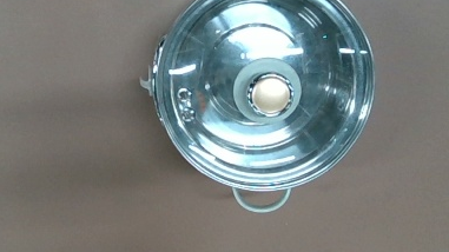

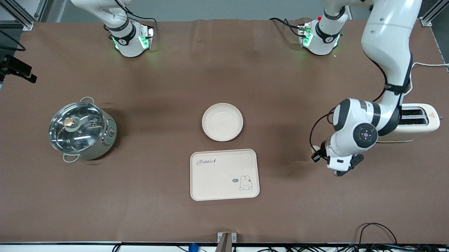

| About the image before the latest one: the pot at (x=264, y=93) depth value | 45.7 centimeters |
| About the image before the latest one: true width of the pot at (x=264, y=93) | 24.5 centimeters |
